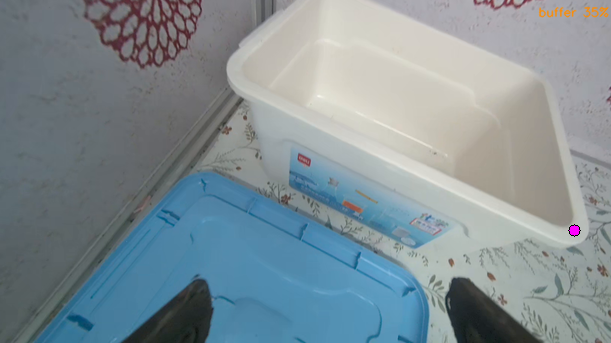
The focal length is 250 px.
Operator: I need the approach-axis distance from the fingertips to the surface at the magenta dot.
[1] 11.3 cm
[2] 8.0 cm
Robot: 2
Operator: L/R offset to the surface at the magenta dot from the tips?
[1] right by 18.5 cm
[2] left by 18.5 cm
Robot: 1
